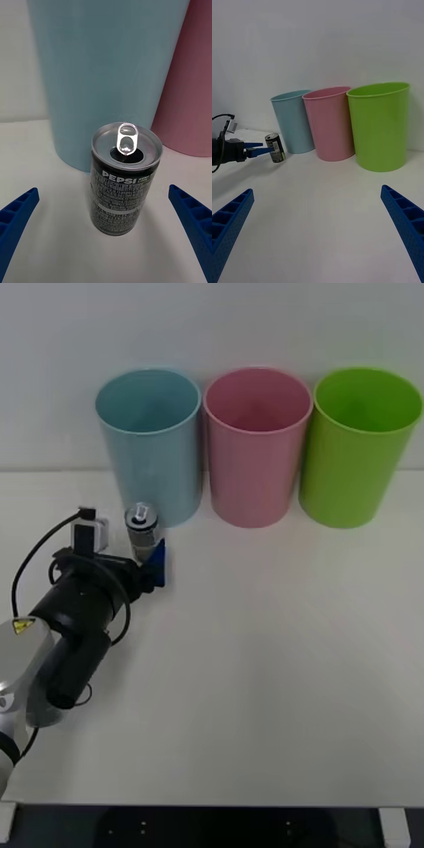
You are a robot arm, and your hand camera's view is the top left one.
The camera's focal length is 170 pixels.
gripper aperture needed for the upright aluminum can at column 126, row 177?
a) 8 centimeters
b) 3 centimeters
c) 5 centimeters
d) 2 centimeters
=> c)
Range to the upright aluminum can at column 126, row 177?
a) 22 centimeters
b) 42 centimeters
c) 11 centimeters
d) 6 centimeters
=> c)
